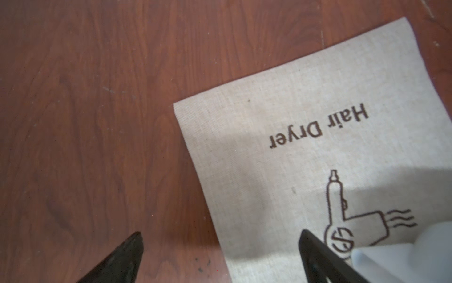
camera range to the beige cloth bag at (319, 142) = 0.134 meters
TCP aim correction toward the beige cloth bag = right 0.082 meters / up 0.029 meters
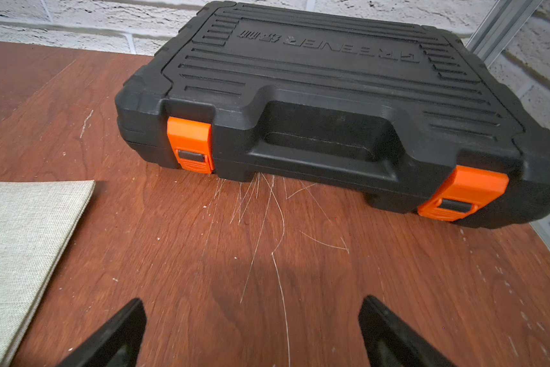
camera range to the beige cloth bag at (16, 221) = 0.181 meters
